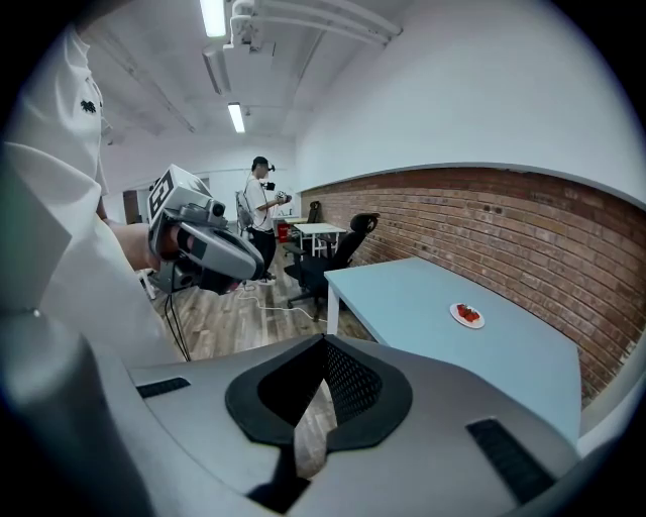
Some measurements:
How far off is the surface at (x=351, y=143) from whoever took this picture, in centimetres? roughly 142.5 cm
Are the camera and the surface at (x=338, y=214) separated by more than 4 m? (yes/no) no
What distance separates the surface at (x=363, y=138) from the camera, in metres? roughly 1.236 m
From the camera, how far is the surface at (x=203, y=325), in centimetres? roughly 124.1 cm
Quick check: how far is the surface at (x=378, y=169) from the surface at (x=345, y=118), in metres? roughly 0.945 m
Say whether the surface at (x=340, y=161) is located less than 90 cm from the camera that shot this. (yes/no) no
